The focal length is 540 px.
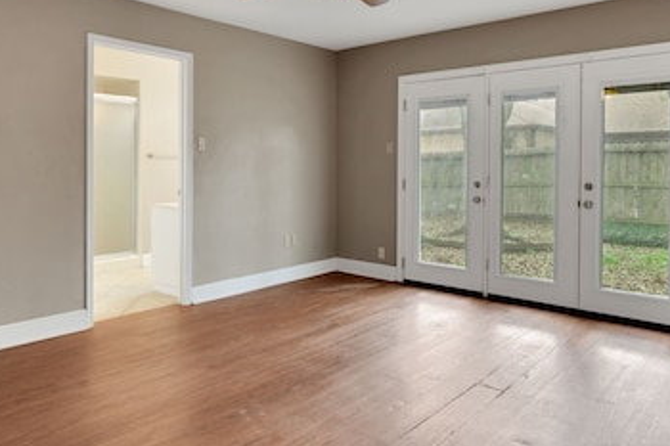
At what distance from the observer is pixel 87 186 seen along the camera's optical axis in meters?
4.07

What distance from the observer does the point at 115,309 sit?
4792 millimetres

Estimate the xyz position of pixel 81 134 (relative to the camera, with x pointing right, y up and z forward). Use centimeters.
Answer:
(-197, 68, 401)

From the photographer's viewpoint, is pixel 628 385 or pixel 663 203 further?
pixel 663 203

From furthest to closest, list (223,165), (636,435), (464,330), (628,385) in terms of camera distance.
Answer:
(223,165)
(464,330)
(628,385)
(636,435)

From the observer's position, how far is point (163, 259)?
5415 mm

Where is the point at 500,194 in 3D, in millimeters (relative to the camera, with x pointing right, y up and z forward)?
(1521, 285, 5200)

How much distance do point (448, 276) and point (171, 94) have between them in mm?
4181

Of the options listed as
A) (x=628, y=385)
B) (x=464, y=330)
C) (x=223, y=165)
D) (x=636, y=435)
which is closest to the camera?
(x=636, y=435)

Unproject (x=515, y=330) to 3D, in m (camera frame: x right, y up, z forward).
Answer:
(1.37, -0.81, 4.39)

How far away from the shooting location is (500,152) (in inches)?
204

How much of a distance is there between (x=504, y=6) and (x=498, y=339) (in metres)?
2.74

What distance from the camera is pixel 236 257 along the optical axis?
5.39m

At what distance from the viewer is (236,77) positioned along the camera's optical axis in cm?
520

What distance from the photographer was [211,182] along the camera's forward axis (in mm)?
5074

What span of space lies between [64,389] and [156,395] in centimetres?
55

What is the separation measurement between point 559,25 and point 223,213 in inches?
137

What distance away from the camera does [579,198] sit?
15.7ft

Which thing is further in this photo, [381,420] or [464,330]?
[464,330]

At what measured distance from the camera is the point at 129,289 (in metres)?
5.54

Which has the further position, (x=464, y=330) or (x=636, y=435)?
(x=464, y=330)

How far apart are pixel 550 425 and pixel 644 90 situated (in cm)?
294

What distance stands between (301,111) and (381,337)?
2852 millimetres
